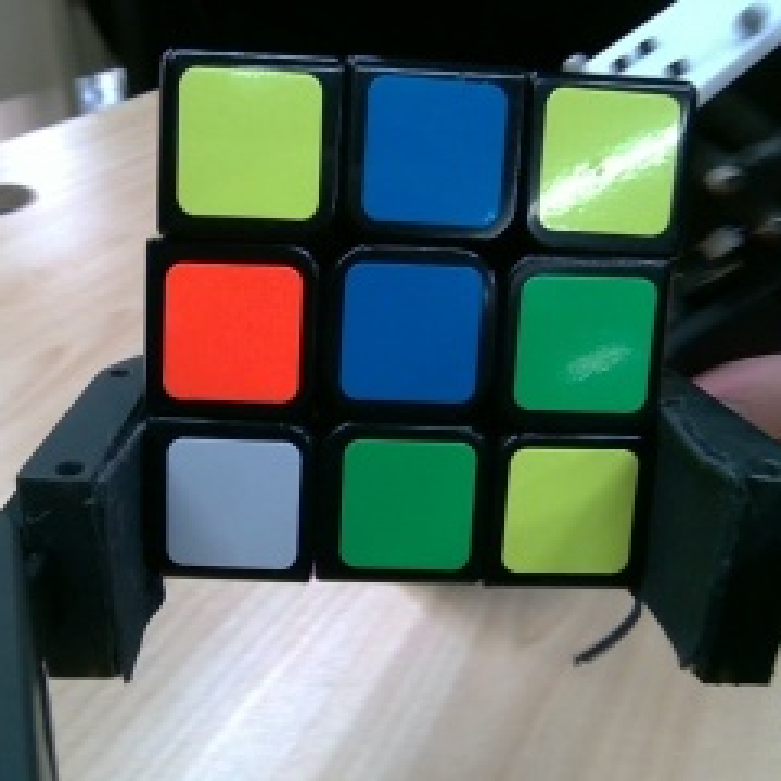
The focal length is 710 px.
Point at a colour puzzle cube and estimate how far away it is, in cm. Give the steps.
Location: (411, 248)
Endpoints: (146, 306), (659, 346)
Apparent size = √((659 − 146)² + (346 − 306)²) = 515 px
Physical size ≈ 6.0 cm
Depth = focal length × physical size / apparent size = 710 × 6.0 / 515 = 8.3 cm
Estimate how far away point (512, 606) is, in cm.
21.1
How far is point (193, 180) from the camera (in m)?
0.080
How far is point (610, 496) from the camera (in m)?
0.083
